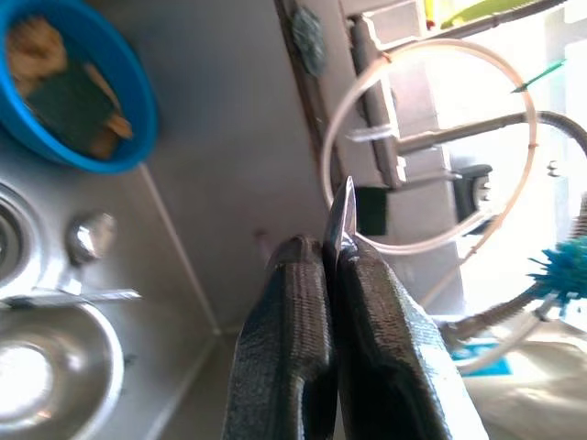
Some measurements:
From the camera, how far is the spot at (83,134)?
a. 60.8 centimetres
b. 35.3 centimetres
b. 35.3 centimetres
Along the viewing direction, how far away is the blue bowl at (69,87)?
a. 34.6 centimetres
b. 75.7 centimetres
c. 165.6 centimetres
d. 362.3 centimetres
a. 34.6 centimetres
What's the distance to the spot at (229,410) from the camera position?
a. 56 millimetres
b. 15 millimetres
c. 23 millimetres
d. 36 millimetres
a. 56 millimetres
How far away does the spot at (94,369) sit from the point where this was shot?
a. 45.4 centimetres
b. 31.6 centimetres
b. 31.6 centimetres
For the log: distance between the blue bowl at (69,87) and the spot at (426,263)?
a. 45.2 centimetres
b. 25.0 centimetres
a. 45.2 centimetres
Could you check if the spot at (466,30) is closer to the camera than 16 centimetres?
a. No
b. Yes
a. No
